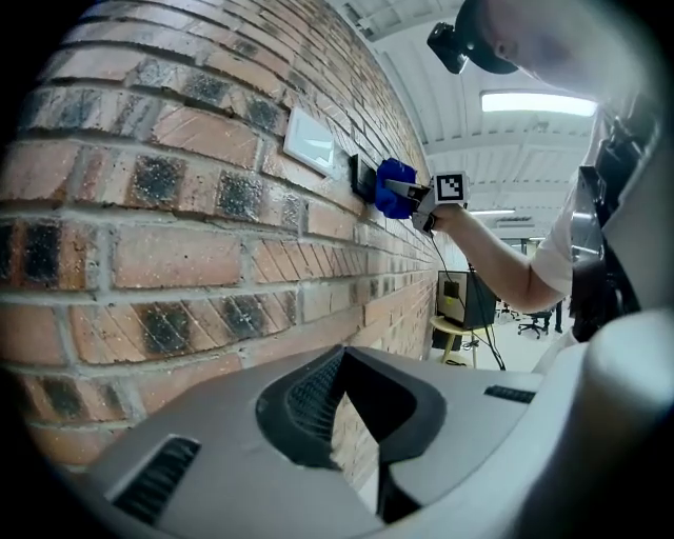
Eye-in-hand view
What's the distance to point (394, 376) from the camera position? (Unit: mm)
About 67 mm.

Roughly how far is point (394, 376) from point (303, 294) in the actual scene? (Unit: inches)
About 6.4 in.

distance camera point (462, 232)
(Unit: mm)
About 297 mm.

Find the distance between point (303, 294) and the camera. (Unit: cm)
About 21.1 cm.

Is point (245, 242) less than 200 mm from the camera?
Yes.

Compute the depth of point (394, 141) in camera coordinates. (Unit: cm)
About 55.7 cm.

